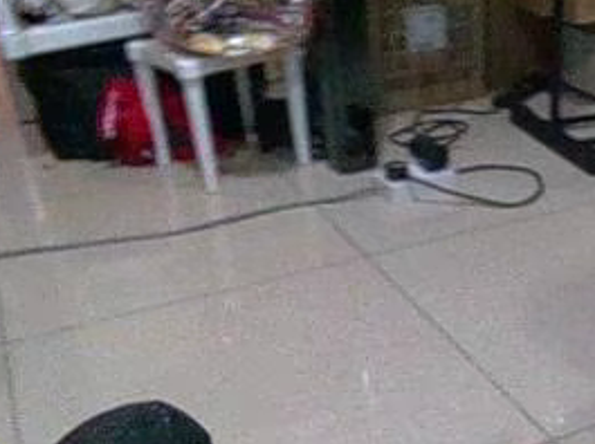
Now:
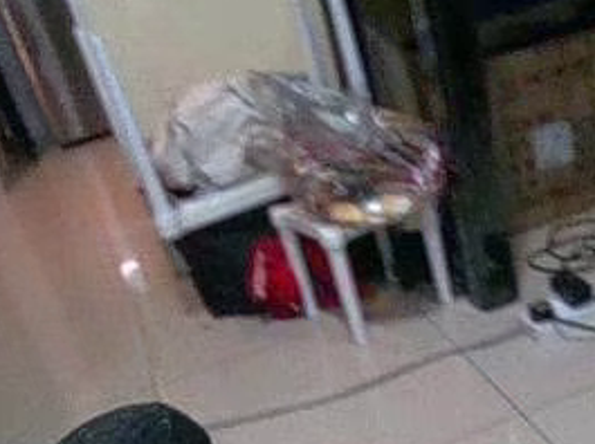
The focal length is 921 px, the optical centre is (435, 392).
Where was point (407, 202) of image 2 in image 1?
[270, 40]
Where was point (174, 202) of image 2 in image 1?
[23, 25]
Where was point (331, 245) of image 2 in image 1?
[187, 77]
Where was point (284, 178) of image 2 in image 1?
[143, 10]
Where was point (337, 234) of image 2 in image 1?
[195, 64]
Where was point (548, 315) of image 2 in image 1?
[404, 174]
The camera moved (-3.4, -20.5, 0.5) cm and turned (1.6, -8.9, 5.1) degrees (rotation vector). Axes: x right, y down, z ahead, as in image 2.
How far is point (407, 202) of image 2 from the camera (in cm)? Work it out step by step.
Match in image 1: (270, 40)
Lens distortion: small
Without the rotation = (270, 40) rotated by (-1.6, 8.9, -5.1) degrees = (387, 84)
Disparity in y = 84 - 202 = -118 px
Pixels from centre = 84 - 392 = -308 px
Depth = (focal length × move down - pixels from centre × move ahead) / disparity = (921 × (-20.5) - (-308) × 0.5) / (-118) = (-18880.5 - (-154)) / (-118) = -18726.5 / (-118) = 158.7 cm
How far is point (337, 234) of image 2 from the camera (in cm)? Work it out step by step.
Match in image 1: (195, 64)
Lens distortion: small
Without the rotation = (195, 64) rotated by (-1.6, 8.9, -5.1) degrees = (319, 117)
Disparity in y = 117 - 234 = -117 px
Pixels from centre = 117 - 392 = -275 px
Depth = (focal length × move down - pixels from centre × move ahead) / disparity = (921 × (-20.5) - (-275) × 0.5) / (-117) = (-18880.5 - (-137.5)) / (-117) = -18743 / (-117) = 160.2 cm
